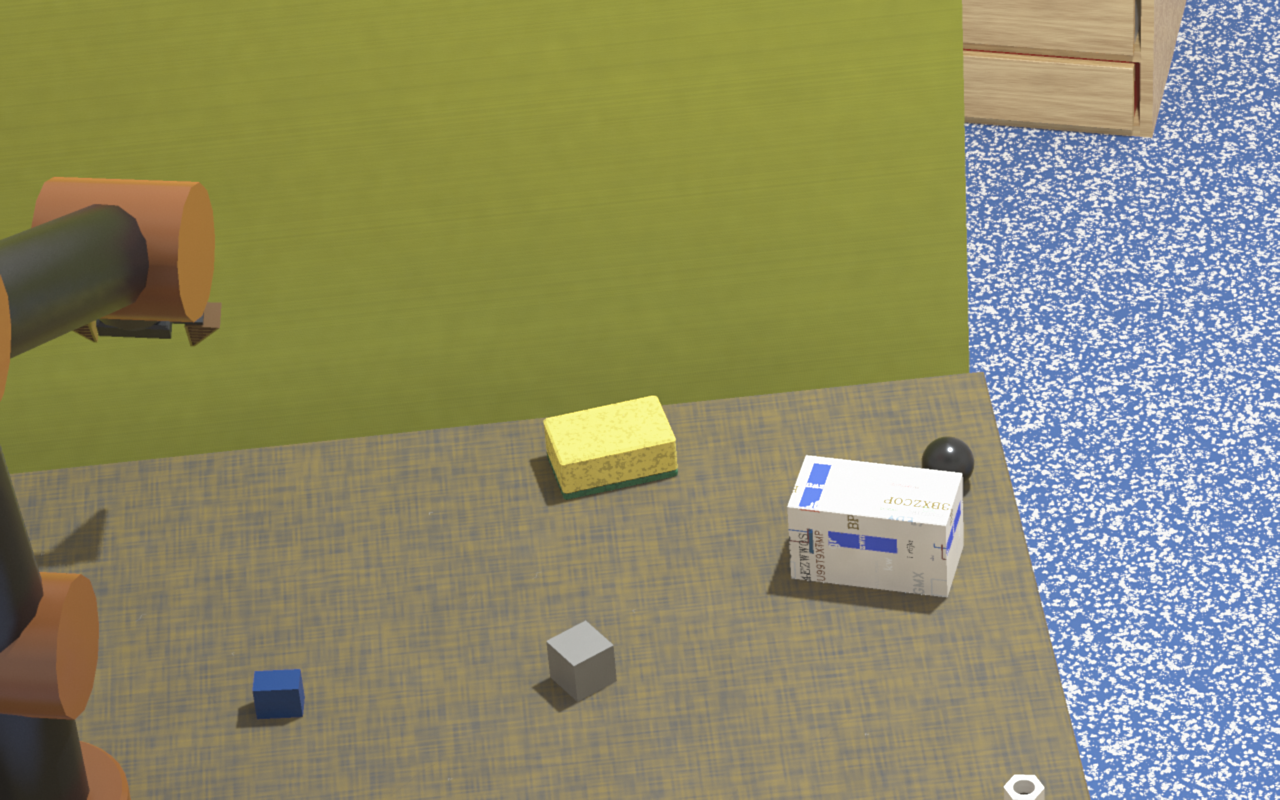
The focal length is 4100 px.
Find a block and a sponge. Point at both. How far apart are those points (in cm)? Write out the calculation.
Block: at (581, 661), depth ≈ 313.0 cm
Sponge: at (610, 447), depth ≈ 332.9 cm
Offset in the image plane ≈ 16.2 cm
Depth offset = 332.9 − 313.0 = 19.9 cm
Straight-line distance = √(offset in the image plane² + depth offset²) = √(16.2² + 19.9²) = 25.7 cm
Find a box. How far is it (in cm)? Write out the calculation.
Location: (876, 526)
Opposite edges: (788, 515), (963, 536)
Apparent span = √((963 − 788)² + (536 − 515)²) = 176 px
Actual span ≈ 14.0 cm
Depth = focal length × actual span / apparent span = 4100 × 14.0 / 176 = 326.1 cm
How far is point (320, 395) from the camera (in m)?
3.597
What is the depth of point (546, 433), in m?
3.361
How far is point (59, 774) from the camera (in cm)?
300.2
